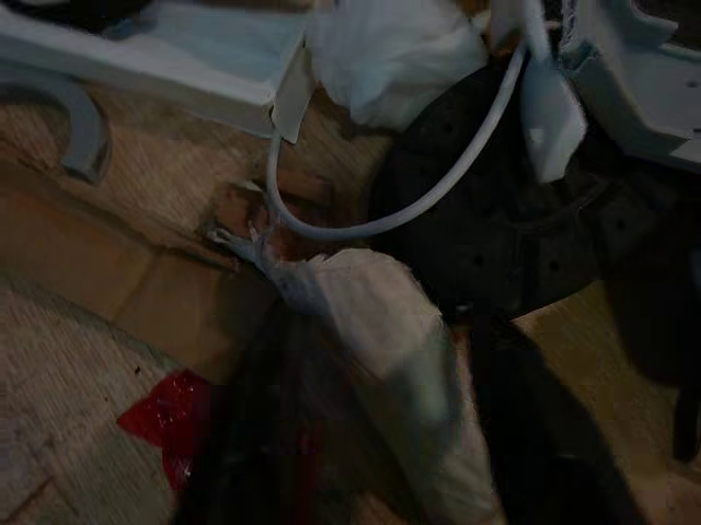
[request] How long would a straight line from the twisted white paper wad located at (x=372, y=329) to the spot at (x=625, y=327) be? Roughly is fine. Use a full sentence.
[reply] From the twisted white paper wad located at (x=372, y=329) to the spot at (x=625, y=327) it is 9 cm.
[request] How far back from the lens is the twisted white paper wad located at (x=372, y=329)? Roughly is fine. Use a full sentence.
[reply] The twisted white paper wad located at (x=372, y=329) appears at a camera distance of 9 cm.
[request] What is the direct line distance between the spot at (x=425, y=247) and the spot at (x=564, y=407)? Roughly is fine. Use a full sentence.
[reply] The real-world distance between the spot at (x=425, y=247) and the spot at (x=564, y=407) is approximately 6 cm.
[request] I'd like the distance from the camera to the spot at (x=425, y=247). Roughly is fine. Tell me briefly.
[reply] The depth of the spot at (x=425, y=247) is 12 cm.
[request] Range to the spot at (x=472, y=312)? Roughly is fine. Answer in a sentence.
[reply] The camera's distance to the spot at (x=472, y=312) comes out to 12 cm.
[request] Which one is closer to the lens, the spot at (x=25, y=23) or the spot at (x=564, y=407), in this image? Use a full sentence.
[reply] In this photo, of the spot at (x=25, y=23) and the spot at (x=564, y=407), the one closer to the camera is the spot at (x=564, y=407).
[request] Find the depth of the spot at (x=625, y=327). Roughly is fine. Use a full sentence.
[reply] The camera sees the spot at (x=625, y=327) at a depth of 14 cm.
[request] distance the spot at (x=472, y=312) and the spot at (x=509, y=77)
Roughly is fine. Use a full sentence.
[reply] The distance from the spot at (x=472, y=312) to the spot at (x=509, y=77) is 6 cm.
